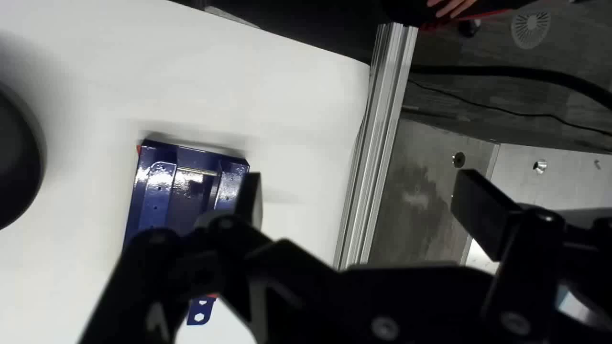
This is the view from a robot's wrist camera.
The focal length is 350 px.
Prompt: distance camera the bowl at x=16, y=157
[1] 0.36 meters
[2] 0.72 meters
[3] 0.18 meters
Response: 1

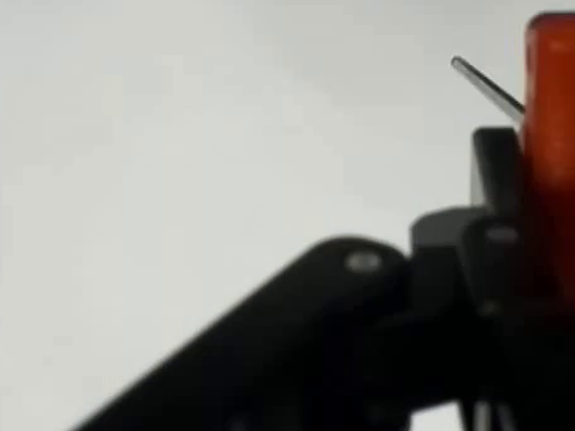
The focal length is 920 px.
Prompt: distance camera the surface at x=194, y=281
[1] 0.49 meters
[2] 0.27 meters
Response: 1

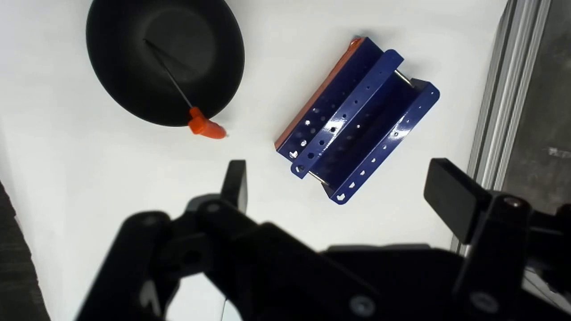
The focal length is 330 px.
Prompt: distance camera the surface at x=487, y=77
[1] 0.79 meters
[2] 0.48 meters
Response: 2

